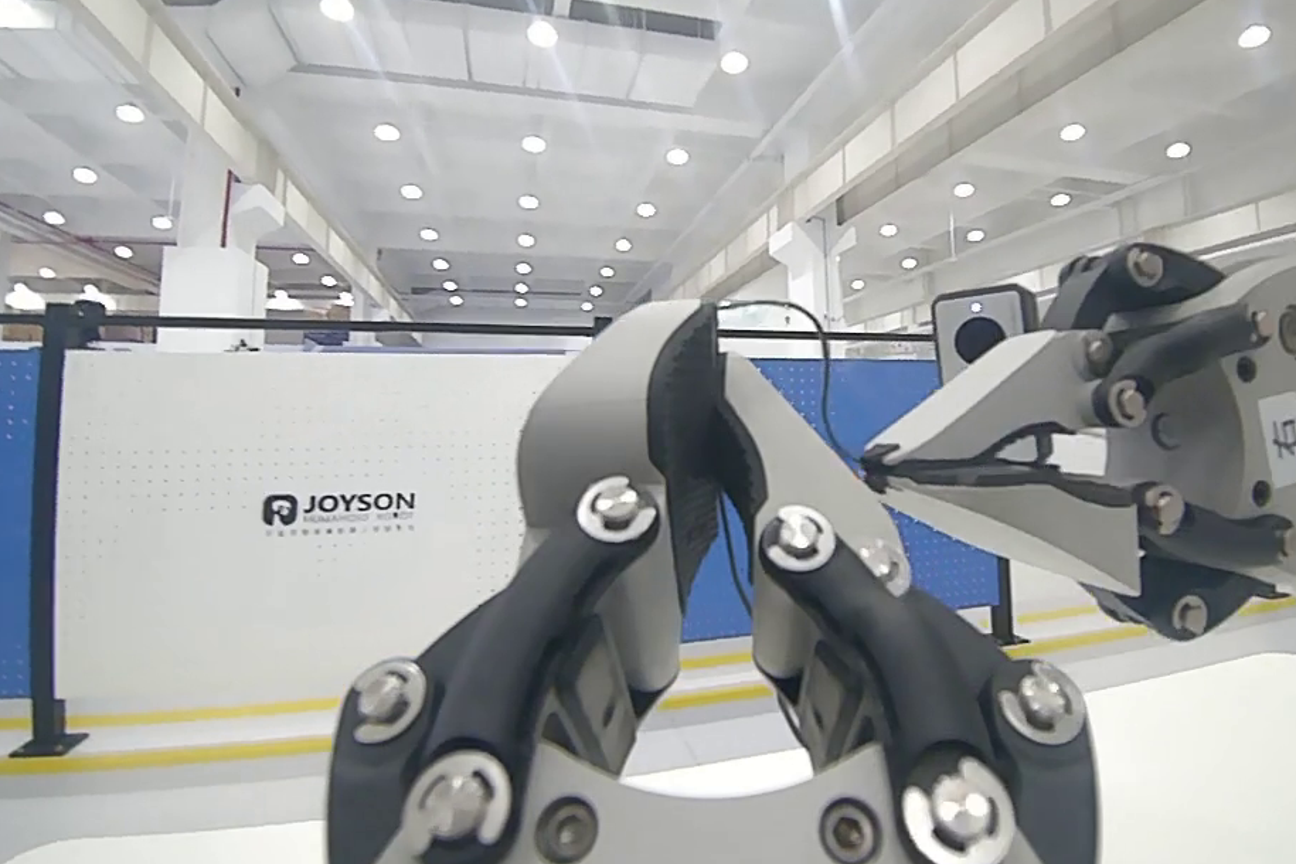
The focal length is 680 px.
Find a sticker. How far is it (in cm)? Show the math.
Position in the image: (1282, 419)
Opposite edges: (1277, 394), (1292, 484)
Apparent span = sqrt((1292 - 1277)^2 + (484 - 394)^2) = 91 px
True span ≈ 1.9 cm
Distance = focal length * true span / apparent span = 680 * 1.9 / 91 = 14.2 cm
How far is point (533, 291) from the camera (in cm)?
766.9
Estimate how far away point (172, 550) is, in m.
1.753
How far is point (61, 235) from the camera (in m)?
5.713
